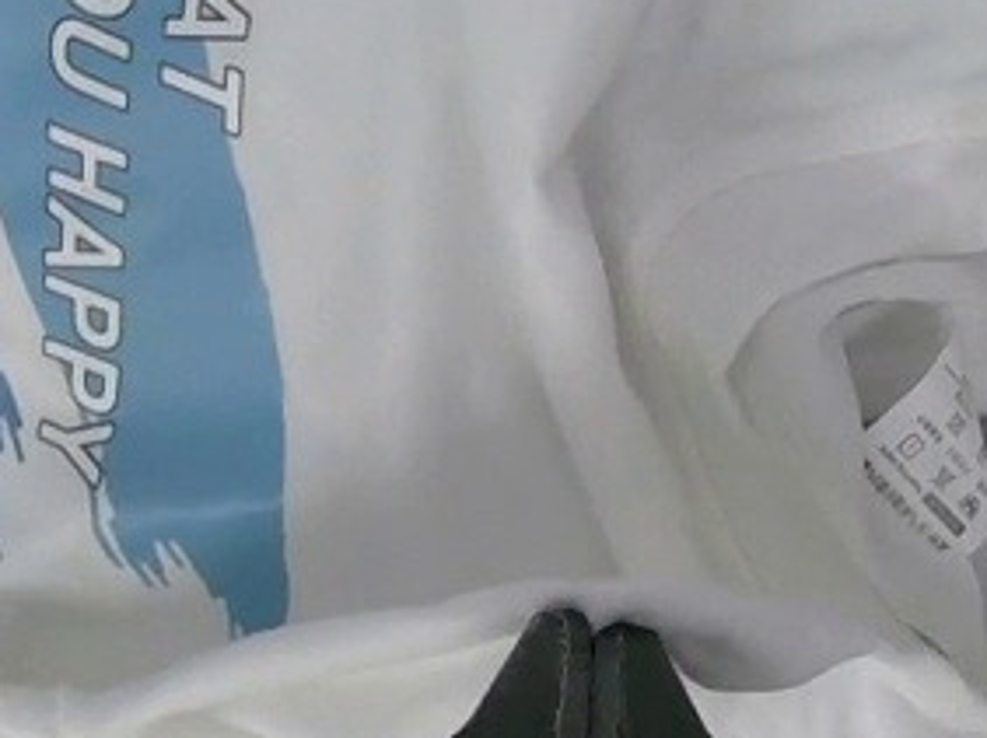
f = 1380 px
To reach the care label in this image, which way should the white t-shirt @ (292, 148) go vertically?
Down.

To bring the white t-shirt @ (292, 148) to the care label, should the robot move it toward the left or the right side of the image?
Right.

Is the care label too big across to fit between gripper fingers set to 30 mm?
No.

